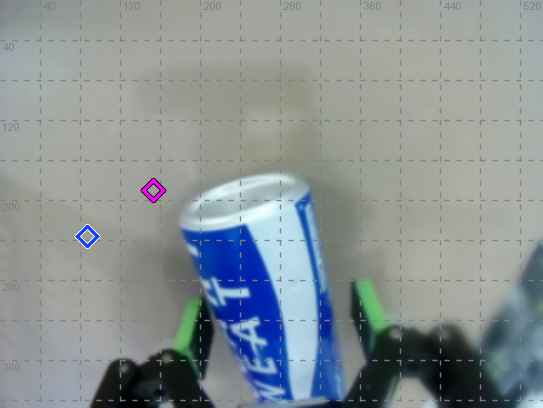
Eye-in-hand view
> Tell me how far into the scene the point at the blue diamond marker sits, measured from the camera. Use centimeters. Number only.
13.2
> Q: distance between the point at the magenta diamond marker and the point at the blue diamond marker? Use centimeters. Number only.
4.2
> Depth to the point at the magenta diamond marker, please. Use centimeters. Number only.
13.2
